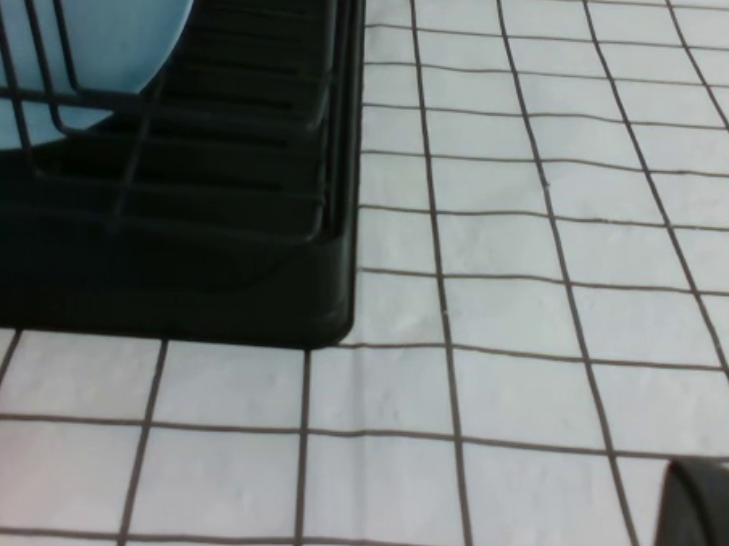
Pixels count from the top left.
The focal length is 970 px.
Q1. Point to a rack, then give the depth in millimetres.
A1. 233,197, 372mm

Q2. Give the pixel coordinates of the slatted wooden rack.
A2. I don't see a slatted wooden rack.

